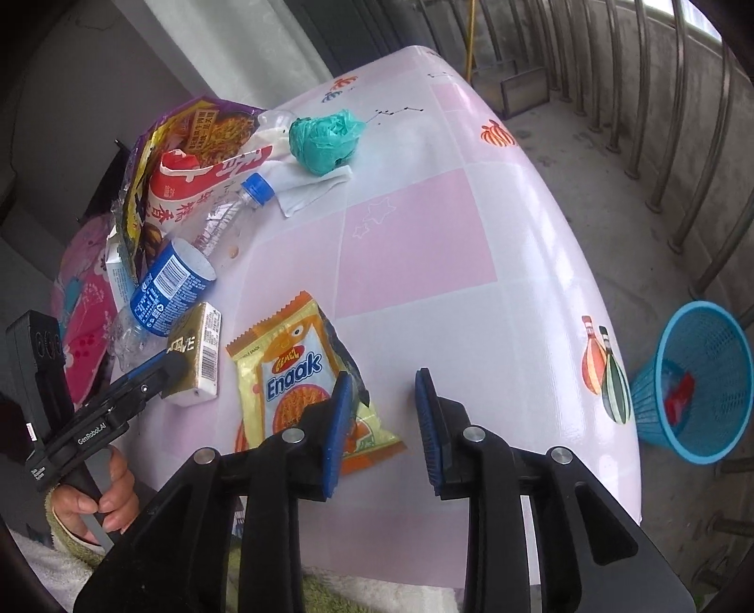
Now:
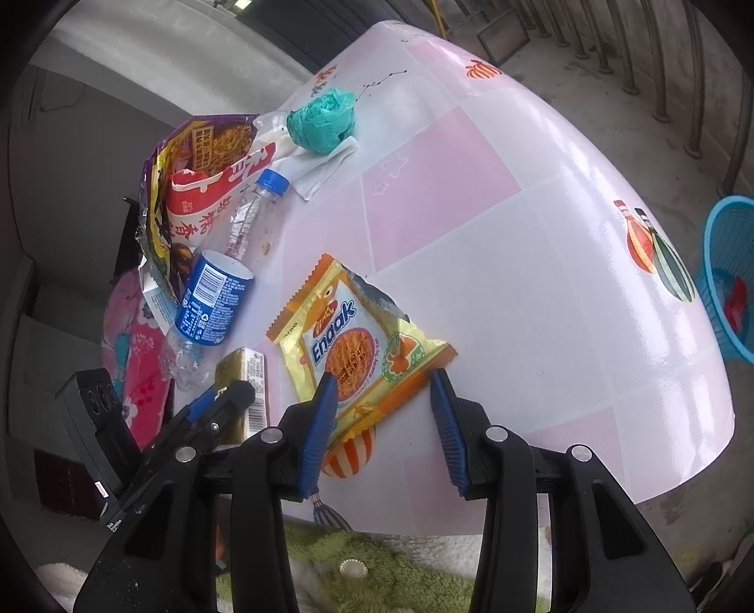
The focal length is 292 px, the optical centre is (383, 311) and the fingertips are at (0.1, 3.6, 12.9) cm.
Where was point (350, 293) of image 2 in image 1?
[320, 346]
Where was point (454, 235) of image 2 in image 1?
[420, 306]
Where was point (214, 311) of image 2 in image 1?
[170, 304]
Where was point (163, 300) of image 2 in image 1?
[124, 276]
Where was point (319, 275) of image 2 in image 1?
[292, 310]
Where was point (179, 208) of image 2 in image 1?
[160, 191]
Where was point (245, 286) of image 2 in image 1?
[206, 286]
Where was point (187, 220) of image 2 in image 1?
[165, 205]
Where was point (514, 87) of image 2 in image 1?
[521, 165]
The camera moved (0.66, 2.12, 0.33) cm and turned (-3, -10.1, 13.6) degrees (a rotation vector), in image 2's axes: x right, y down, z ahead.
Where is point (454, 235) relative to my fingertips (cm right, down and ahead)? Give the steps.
In image 1: (420, 306)
Lens distortion: too large to triangulate
Depth ≈ 13.6 cm
Right of the camera ≈ 3.5 cm
Down from the camera ≈ -3.7 cm
From the fingertips = (right, down, depth) - fingertips = (3.5, -3.7, 13.6) - (0.1, 3.6, 12.9) = (3.4, -7.3, 0.7) cm
If I closed now, would that point be between the fingertips? no
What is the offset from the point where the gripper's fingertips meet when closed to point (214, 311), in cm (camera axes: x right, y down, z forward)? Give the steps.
In image 1: (170, 304)
Lens distortion: too large to triangulate
Depth ≈ 22.9 cm
Right of the camera ≈ -15.0 cm
Down from the camera ≈ 0.0 cm
From the fingertips = (right, down, depth) - fingertips = (-15.0, 0.0, 22.9) - (0.1, 3.6, 12.9) = (-15.1, -3.6, 10.0) cm
If I closed now, would that point be between the fingertips? no
